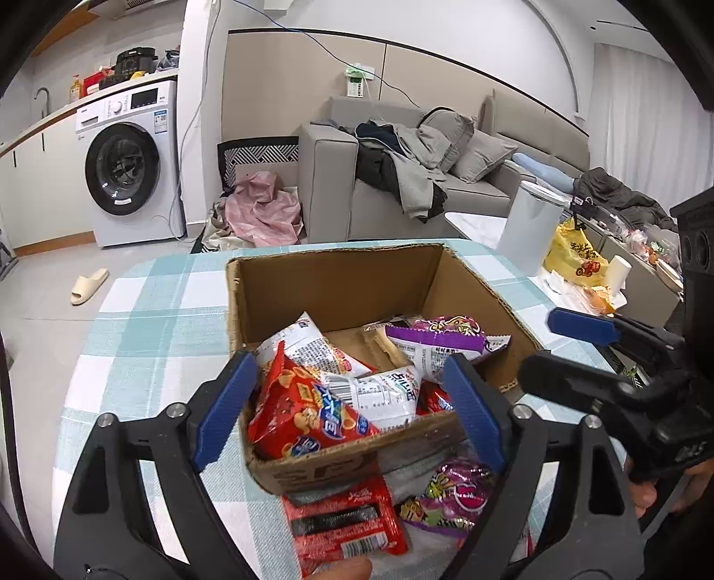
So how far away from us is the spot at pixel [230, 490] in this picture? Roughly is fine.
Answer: 0.14 m
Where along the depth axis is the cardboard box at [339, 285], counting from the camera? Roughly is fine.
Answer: 0.24 m
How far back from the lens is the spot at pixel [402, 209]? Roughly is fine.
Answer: 1.24 m
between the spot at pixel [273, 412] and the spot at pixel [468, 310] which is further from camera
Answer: the spot at pixel [468, 310]
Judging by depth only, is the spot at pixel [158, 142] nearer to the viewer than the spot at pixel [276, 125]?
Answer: yes
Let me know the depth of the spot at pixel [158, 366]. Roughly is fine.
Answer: 0.22 m
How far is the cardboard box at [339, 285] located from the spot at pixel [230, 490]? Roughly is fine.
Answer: 0.20 m
